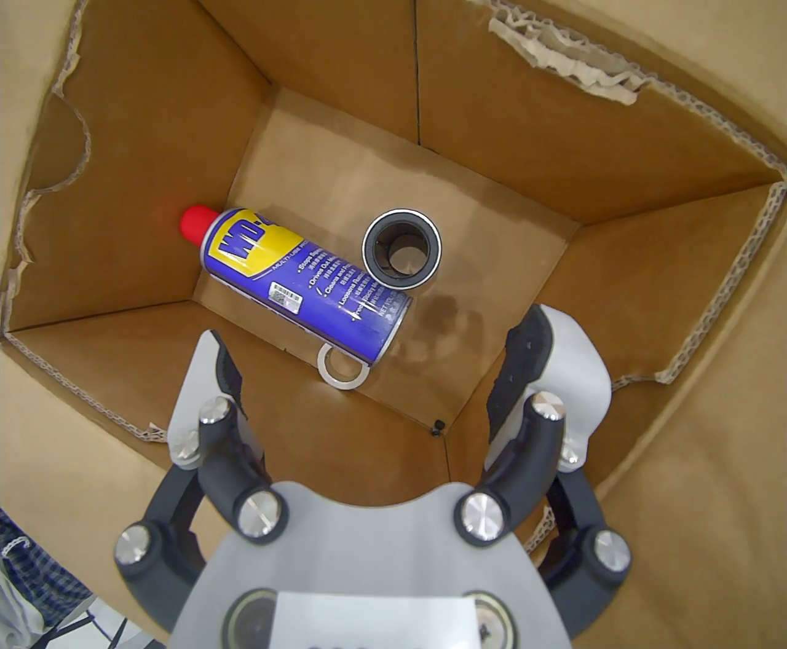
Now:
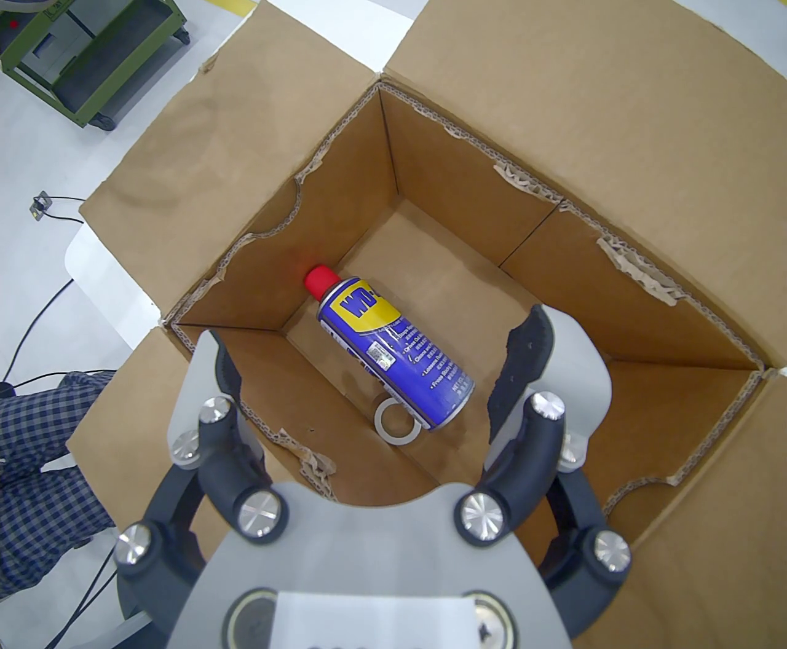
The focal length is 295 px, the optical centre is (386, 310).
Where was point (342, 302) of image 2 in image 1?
[220, 245]
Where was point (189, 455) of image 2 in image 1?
on the gripper
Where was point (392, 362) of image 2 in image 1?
[300, 301]
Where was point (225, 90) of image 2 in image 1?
out of view
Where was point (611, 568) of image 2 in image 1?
on the gripper
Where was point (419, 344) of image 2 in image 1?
[329, 271]
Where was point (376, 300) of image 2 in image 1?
[265, 230]
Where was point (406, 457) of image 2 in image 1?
[367, 399]
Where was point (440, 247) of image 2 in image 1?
[338, 139]
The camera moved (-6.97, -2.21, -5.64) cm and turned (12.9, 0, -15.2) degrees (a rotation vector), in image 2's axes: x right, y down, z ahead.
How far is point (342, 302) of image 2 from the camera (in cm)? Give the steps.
Match in image 1: (220, 245)
Lens distortion: small
Without the rotation = (220, 245) rotated by (-12.9, 0, 15.2) degrees = (240, 272)
Disparity in x = 240 - 342 = -102 px
Pixels from centre = 240 - 386 = -146 px
Depth = (focal length × move right - pixels from centre × move ahead) / disparity = (295 × (-6.97) - (-146) × (-5.64)) / (-102) = (-2056.15 - 823.44) / (-102) = -2879.59 / (-102) = 28.2 cm
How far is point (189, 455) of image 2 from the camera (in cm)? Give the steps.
Match in image 1: it moves with the camera, so can't triangulate
Estimated depth ≈ 7.6 cm
